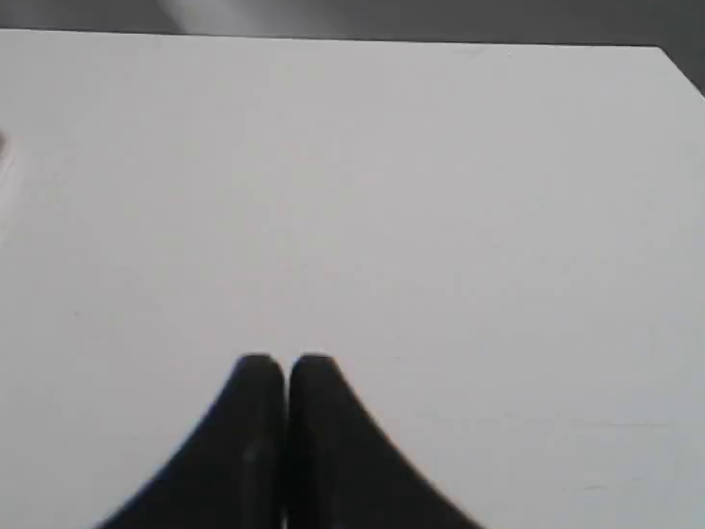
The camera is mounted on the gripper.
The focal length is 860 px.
pixel (128, 51) distance from viewpoint ... 0.640 metres
depth to pixel (135, 107) ... 0.567 metres
pixel (322, 296) depth estimate ... 0.425 metres
